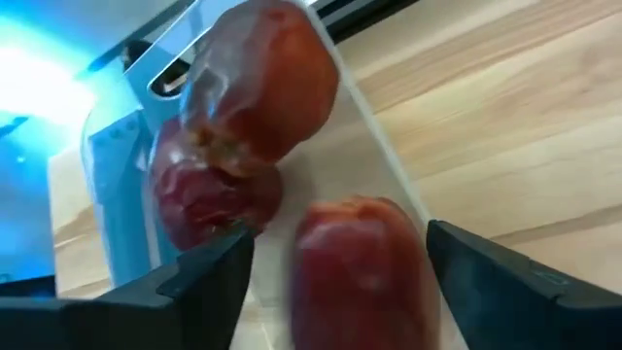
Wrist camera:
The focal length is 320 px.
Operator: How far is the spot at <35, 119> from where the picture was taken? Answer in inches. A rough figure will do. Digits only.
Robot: 91
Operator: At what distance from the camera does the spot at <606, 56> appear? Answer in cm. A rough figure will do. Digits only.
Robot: 14
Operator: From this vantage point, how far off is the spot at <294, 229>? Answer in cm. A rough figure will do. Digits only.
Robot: 20
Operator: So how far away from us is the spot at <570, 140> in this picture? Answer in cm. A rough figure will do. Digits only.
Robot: 14
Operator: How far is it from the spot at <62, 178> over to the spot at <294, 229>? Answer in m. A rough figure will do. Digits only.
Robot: 0.28
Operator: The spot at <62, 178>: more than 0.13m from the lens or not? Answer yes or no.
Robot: yes
